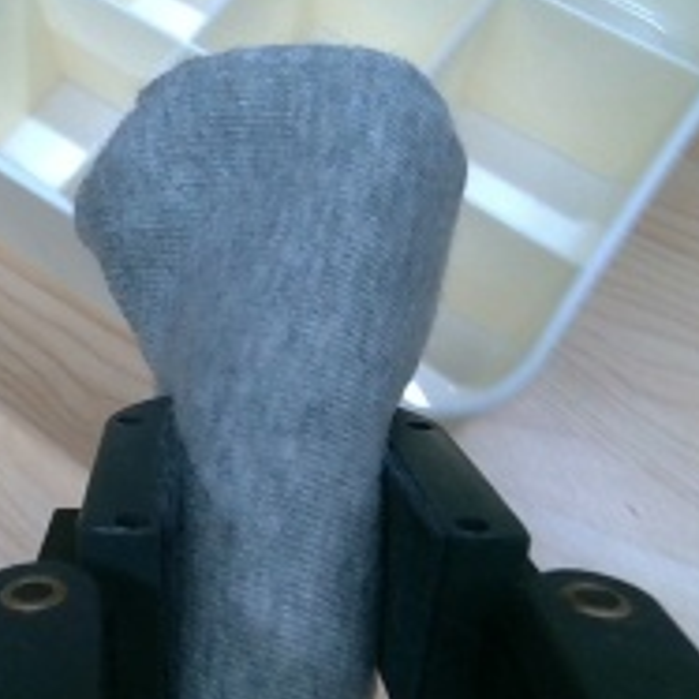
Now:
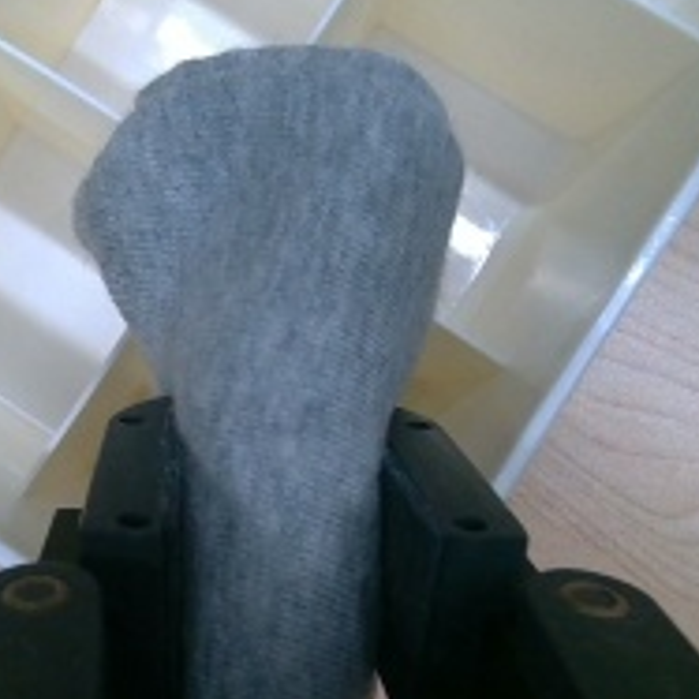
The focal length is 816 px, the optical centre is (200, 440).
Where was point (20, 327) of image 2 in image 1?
hidden
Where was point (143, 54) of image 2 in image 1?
hidden
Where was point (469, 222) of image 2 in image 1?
[533, 233]
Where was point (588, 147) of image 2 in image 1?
[621, 180]
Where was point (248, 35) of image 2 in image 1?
hidden
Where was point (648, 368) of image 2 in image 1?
[683, 341]
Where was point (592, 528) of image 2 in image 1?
[648, 462]
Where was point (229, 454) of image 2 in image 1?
moved
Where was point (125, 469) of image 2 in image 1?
on the gripper
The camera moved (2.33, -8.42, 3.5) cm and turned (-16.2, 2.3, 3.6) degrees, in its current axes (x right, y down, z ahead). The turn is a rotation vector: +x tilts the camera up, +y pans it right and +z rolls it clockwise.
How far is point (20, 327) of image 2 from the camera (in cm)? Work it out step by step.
In image 1: hidden, so can't triangulate
Depth ≈ 18.8 cm
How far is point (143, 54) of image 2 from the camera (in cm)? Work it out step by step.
In image 1: hidden, so can't triangulate
Depth ≈ 18.7 cm
